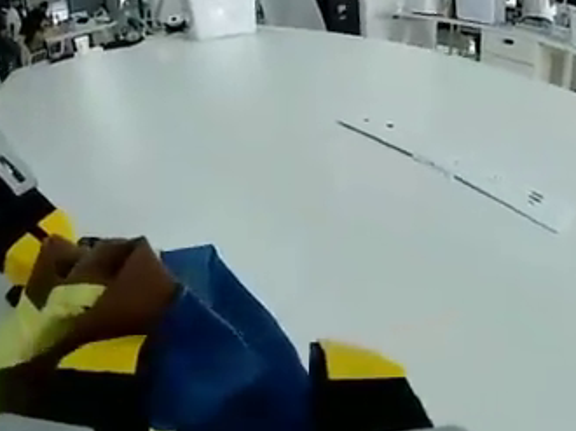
**Question:** Hey, which is nearer the camera, pixel [353, 61] or pixel [54, 135]? Return JSON.
**Answer:** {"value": "pixel [54, 135]"}

**Question:** Work out which of pixel [227, 67] and pixel [444, 248] is closer to the camera. Return JSON.
**Answer:** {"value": "pixel [444, 248]"}

**Question:** Quick one: depth of pixel [67, 98] in centimetres? Round it. Return JSON.
**Answer:** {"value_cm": 64}

**Question:** is pixel [306, 168] further away than 30 centimetres from cam
Return JSON.
**Answer:** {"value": true}

**Question:** Could you work out the distance between pixel [444, 248] and pixel [306, 168] in centimetres? Round it. Return JSON.
**Answer:** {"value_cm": 16}

**Question:** Estimate the distance from the camera to pixel [137, 217]. Use centimetres. Round it. Return JSON.
**Answer:** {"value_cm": 29}

**Question:** Estimate the real-world distance between pixel [54, 135] and pixel [353, 61]. Use centimetres. Round it. Return JSON.
**Answer:** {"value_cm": 64}

